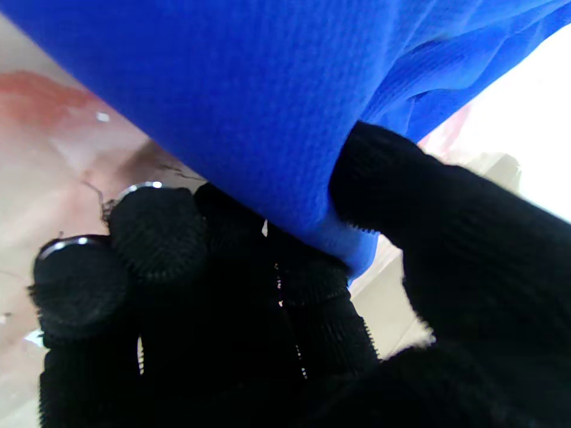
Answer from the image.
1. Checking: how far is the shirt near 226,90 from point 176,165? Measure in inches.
Approx. 2.8 in
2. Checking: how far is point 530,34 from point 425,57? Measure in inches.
Approx. 5.4 in
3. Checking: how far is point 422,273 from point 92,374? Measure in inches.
Approx. 3.2 in
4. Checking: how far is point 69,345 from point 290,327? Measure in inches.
Approx. 2.4 in
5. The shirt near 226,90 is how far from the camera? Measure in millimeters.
Approx. 58 mm
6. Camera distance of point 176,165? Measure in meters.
Approx. 0.120 m
